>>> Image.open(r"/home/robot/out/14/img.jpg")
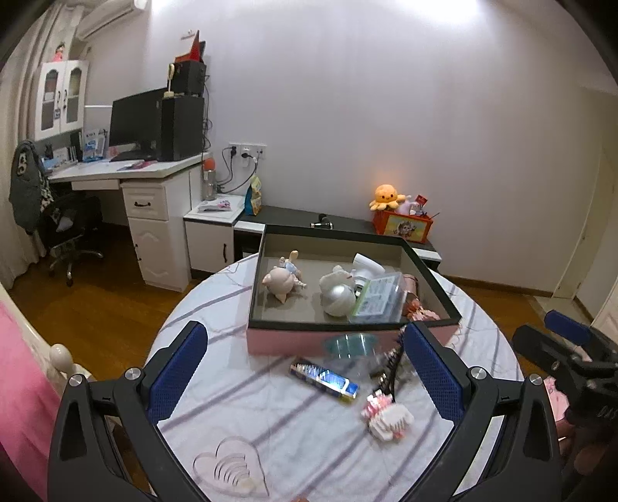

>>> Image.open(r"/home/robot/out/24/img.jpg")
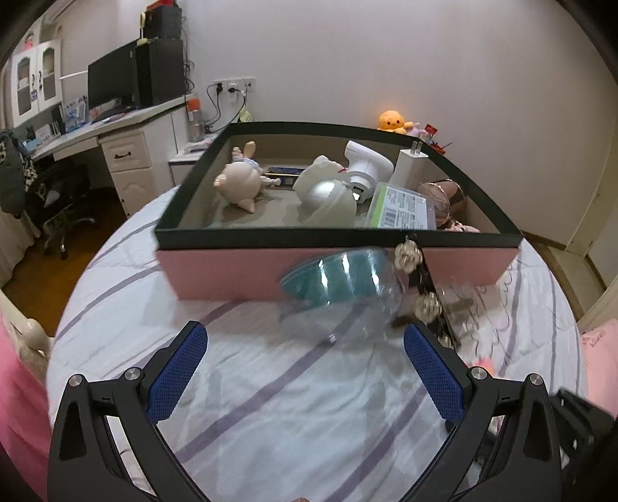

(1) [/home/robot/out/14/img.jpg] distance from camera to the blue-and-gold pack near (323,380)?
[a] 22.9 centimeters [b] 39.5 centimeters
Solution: [a]
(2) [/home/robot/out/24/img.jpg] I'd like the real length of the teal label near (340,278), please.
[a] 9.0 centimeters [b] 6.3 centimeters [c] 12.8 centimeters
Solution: [b]
